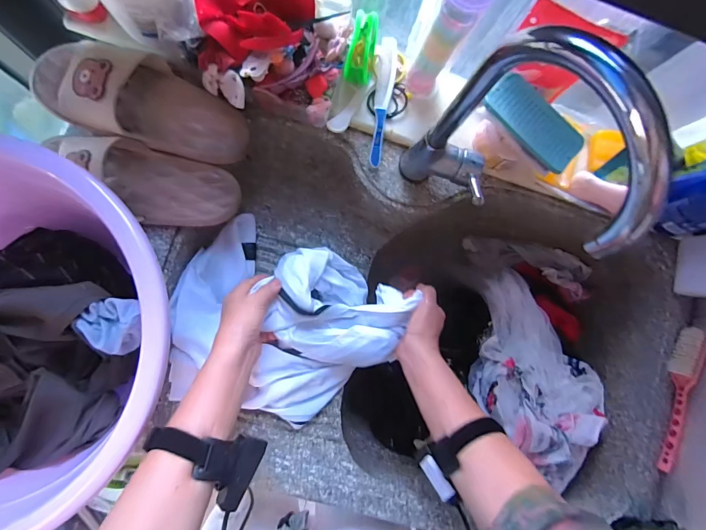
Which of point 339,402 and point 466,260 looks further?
point 466,260

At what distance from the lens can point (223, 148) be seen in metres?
0.489

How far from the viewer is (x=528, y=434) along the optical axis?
0.605 metres

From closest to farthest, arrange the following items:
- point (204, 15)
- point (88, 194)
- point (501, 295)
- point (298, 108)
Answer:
point (88, 194)
point (204, 15)
point (298, 108)
point (501, 295)

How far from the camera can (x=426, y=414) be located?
1.473ft

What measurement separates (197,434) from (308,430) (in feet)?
0.714

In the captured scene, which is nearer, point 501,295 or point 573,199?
point 573,199

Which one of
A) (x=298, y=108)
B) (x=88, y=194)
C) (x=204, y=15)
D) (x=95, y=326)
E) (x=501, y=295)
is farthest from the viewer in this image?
(x=501, y=295)

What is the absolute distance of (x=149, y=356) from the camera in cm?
35.1

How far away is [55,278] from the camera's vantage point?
42.2 centimetres

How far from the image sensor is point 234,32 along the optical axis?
466 millimetres

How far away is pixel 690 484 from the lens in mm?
530

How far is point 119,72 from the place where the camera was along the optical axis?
440 mm

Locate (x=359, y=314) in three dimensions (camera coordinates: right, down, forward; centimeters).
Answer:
(0.9, 6.9, 51.0)

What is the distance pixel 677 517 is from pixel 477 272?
457mm

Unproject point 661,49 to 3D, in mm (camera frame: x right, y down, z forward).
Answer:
(457, -320, 549)

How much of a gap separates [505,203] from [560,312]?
23.2cm

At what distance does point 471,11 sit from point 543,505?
500 millimetres

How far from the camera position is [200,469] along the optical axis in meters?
0.340

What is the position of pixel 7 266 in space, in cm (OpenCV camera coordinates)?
(-38.7, 0.2, 41.5)

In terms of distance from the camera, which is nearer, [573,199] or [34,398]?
[34,398]

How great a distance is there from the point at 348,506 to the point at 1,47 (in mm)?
900

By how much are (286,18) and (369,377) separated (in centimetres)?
57.3
